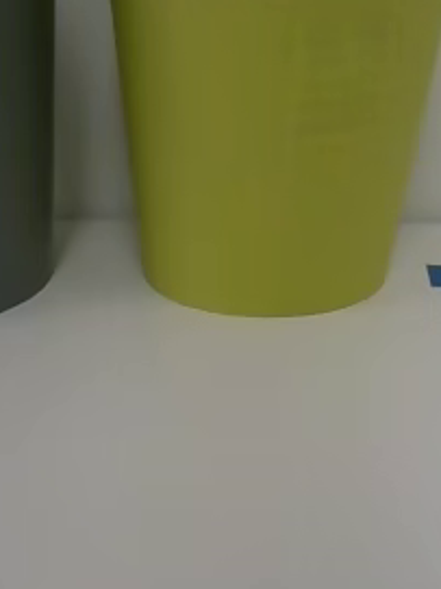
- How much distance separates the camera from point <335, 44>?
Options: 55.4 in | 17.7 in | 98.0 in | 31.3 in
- 17.7 in
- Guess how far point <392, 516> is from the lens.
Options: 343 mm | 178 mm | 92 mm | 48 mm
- 343 mm
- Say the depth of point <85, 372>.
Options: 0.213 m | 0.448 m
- 0.448 m
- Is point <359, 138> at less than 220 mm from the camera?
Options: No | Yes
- No
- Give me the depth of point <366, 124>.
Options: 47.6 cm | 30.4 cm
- 47.6 cm
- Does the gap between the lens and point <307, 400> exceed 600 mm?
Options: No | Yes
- No
